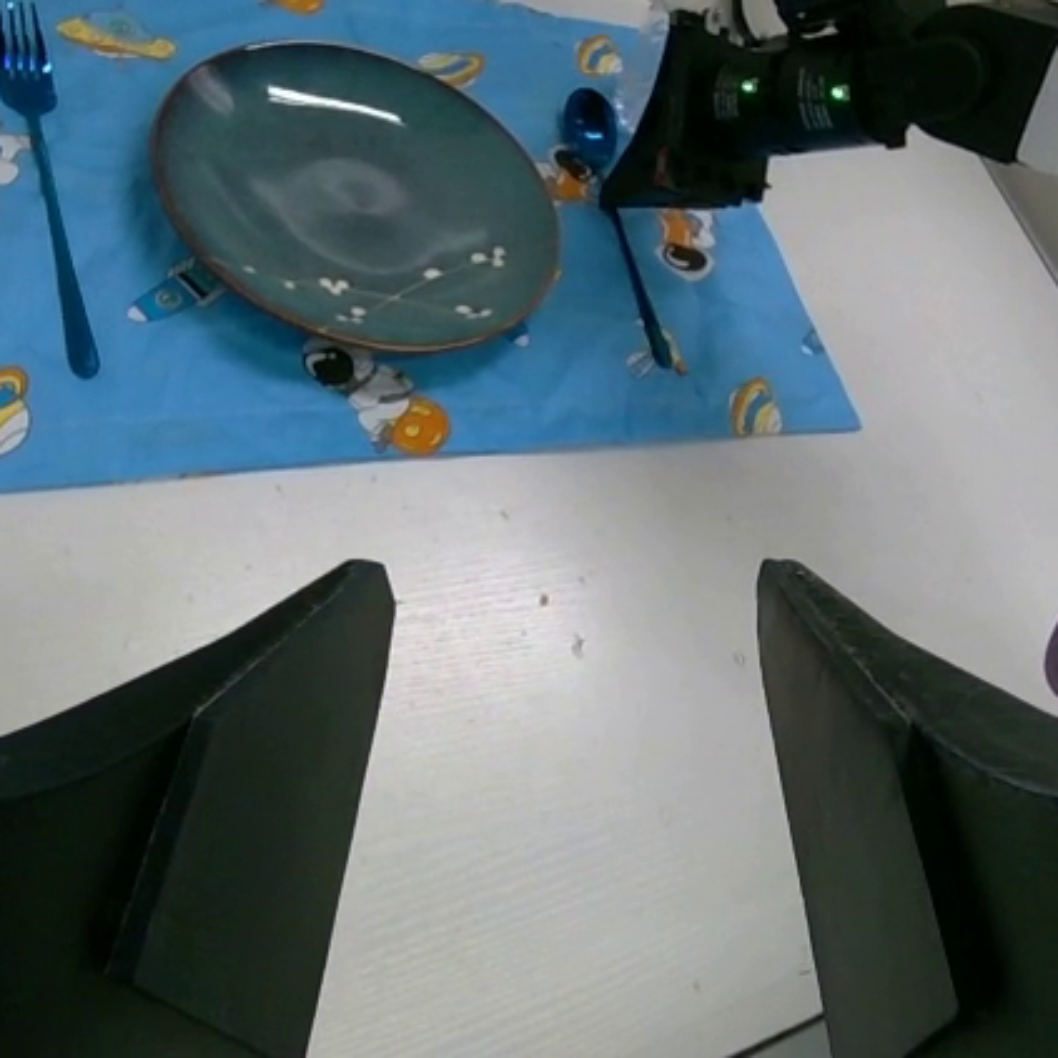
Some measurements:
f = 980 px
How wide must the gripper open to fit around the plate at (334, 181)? 21.2 cm
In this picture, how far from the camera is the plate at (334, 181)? 53.0 cm
